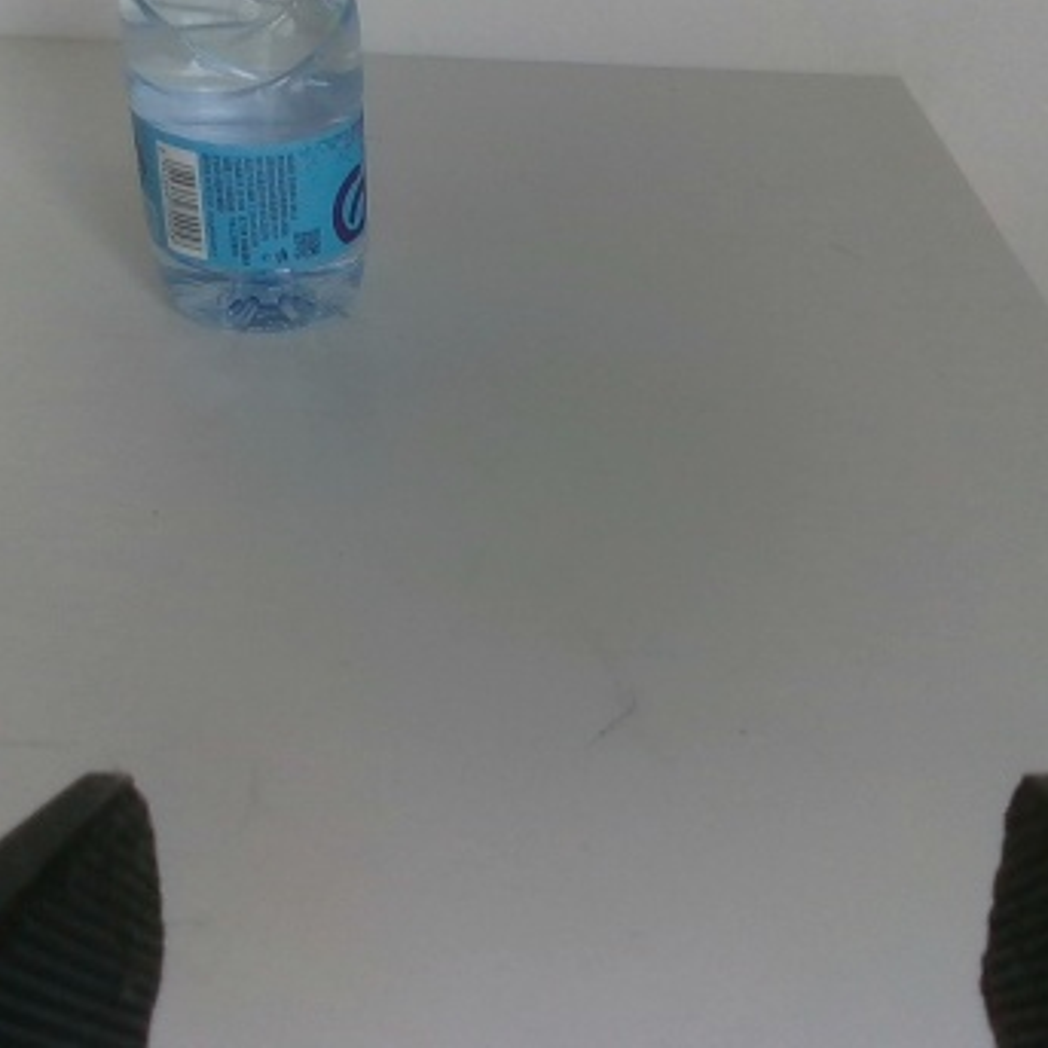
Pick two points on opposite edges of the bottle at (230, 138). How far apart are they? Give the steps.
True size ~ 6.4 cm
Opposite edges: (136, 141), (362, 134)
Size in the image = sqrt((362 - 136)**2 + (141 - 134)**2) = 226 px
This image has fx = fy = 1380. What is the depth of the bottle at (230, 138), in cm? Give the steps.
Distance = focal length * true size / size in the image = 1380 * 6.4 / 226 = 39.1 cm
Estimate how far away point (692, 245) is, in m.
0.490
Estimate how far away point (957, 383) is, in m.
0.426
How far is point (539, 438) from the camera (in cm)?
38.9
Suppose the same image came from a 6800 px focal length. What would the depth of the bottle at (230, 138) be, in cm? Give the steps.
Distance = focal length * true size / size in the image = 6800 * 6.4 / 226 = 192.6 cm
